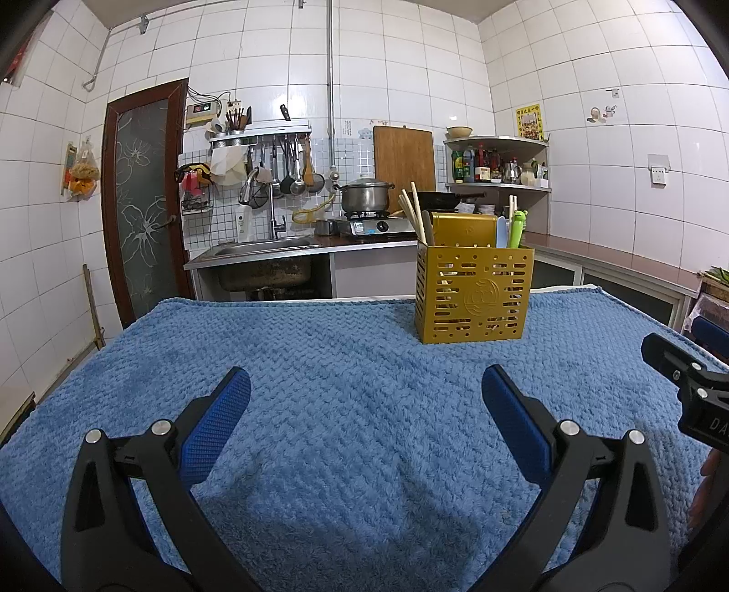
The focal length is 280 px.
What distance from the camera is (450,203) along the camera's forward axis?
4.721 ft

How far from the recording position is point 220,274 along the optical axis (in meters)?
1.108

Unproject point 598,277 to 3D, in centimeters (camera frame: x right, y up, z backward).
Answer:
(93.0, 5.0, -82.4)

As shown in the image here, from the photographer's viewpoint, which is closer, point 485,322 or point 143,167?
point 485,322

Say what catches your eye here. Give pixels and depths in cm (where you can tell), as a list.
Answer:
- yellow perforated utensil holder (474,293): 33.8 cm
- pot (367,196): 131.1 cm
- blue textured towel (341,364): 31.6 cm
- steel sink (264,247)

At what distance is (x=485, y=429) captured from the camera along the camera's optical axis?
0.669 feet

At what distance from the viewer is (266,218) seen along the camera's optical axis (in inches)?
59.56

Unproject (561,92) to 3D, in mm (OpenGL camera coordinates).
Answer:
(1293, 1292, -1140)

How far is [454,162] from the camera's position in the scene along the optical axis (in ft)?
5.816

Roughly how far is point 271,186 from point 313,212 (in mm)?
310

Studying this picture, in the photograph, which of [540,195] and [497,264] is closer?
[497,264]

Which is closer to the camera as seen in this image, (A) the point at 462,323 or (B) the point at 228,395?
(B) the point at 228,395

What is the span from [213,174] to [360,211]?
2.697 feet

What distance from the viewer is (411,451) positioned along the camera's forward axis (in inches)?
7.49

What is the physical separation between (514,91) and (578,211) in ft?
3.481

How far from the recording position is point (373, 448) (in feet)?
0.646

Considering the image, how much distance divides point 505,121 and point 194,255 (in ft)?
7.941

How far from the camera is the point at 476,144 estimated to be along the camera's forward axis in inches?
63.86
